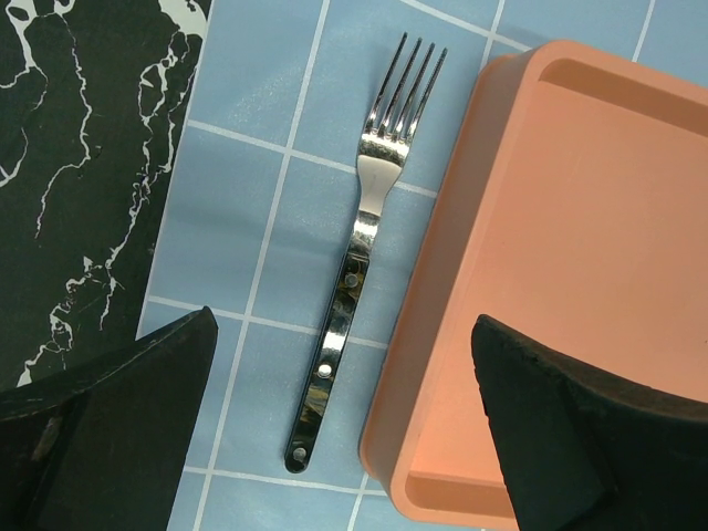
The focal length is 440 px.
Straight-line distance, gripper fingertips to the tray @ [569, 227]? Answer: about 0.139 m
Measure how far the fork is from the gripper's fingertips. Answer: about 0.103 m
Is the marble @ [96, 74] on the gripper's right or left side? Answer: left
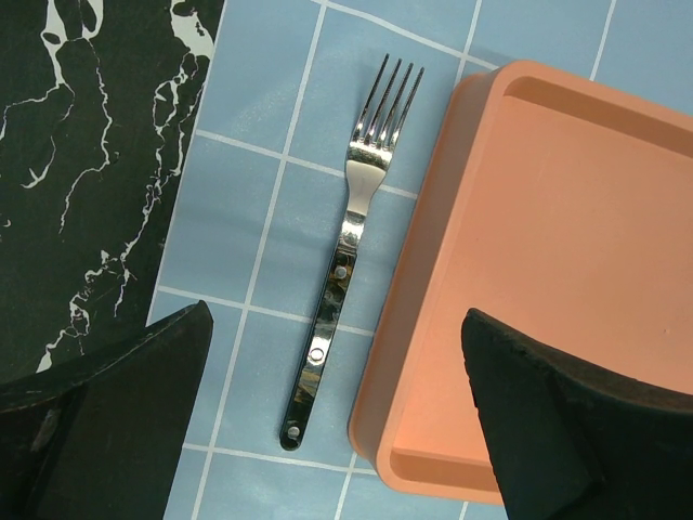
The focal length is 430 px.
Straight-line distance, gripper fingertips to the fork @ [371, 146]? Answer: about 0.113 m
Measure how far the marble @ [104, 76] is from the gripper's fingertips. Answer: about 0.164 m
Is the tray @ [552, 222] on the gripper's right or left side? Answer: right
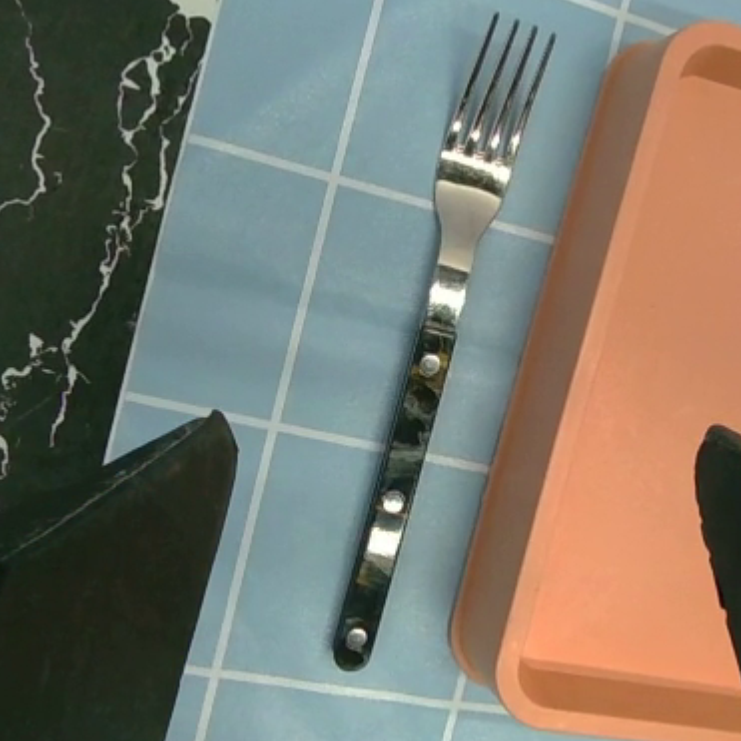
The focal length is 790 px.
Straight-line distance, gripper fingertips to the fork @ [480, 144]? Answer: about 0.137 m
Measure how far the marble @ [28, 26] is from the gripper's fingertips. Answer: about 0.187 m
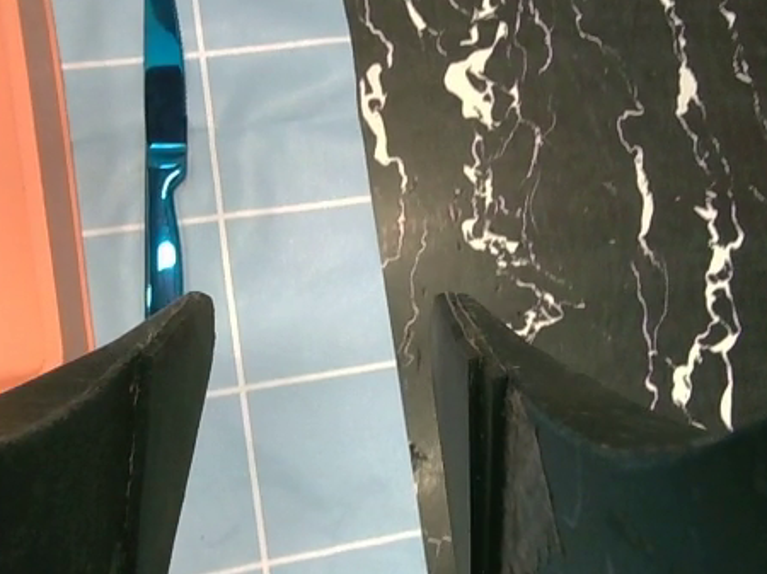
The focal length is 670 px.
Straight-line distance, gripper fingertips to the knife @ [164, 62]? Answer: about 0.218 m
Measure how far the marble is from the gripper's fingertips. Answer: about 0.270 m
